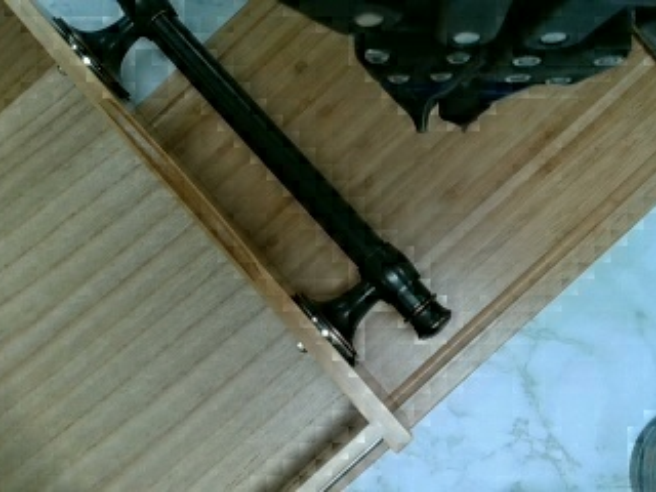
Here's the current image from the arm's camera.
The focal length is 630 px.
Distance from camera to the spot at pixel column 300, row 222: does it exceed 22 cm?
Yes
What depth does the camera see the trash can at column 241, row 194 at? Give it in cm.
The camera can't see the trash can from here.
